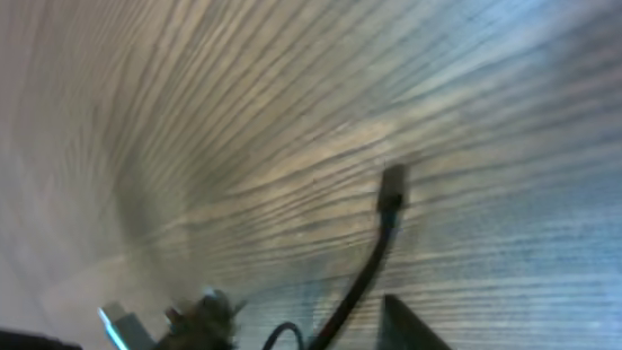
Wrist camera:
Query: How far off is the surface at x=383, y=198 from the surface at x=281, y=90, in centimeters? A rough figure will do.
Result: 7 cm
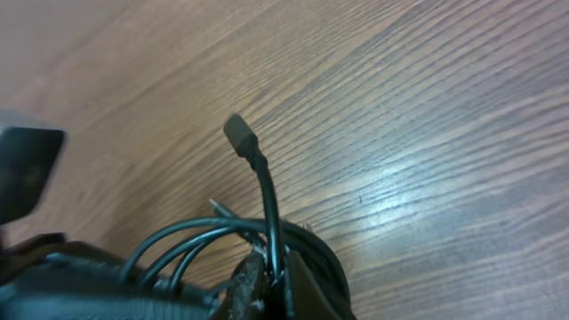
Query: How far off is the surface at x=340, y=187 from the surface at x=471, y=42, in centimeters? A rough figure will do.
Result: 16 cm
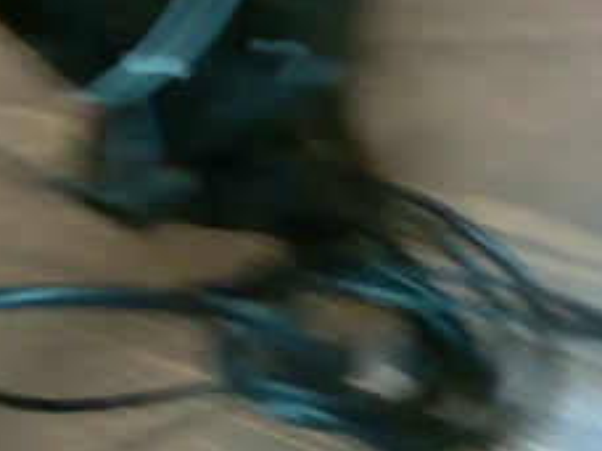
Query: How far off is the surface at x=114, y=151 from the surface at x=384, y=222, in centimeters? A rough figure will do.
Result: 11 cm
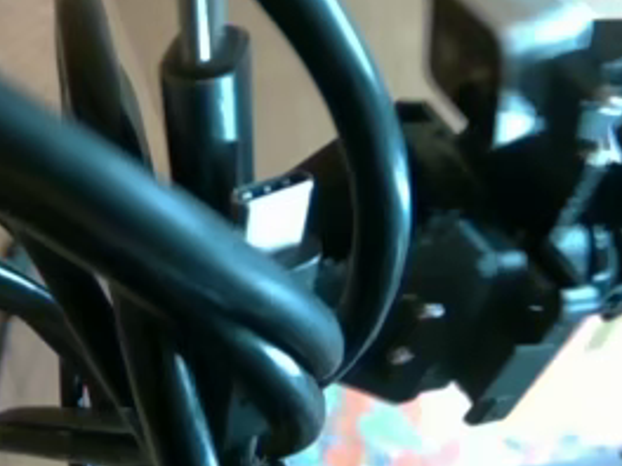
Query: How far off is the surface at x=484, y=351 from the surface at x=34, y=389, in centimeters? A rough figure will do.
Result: 26 cm
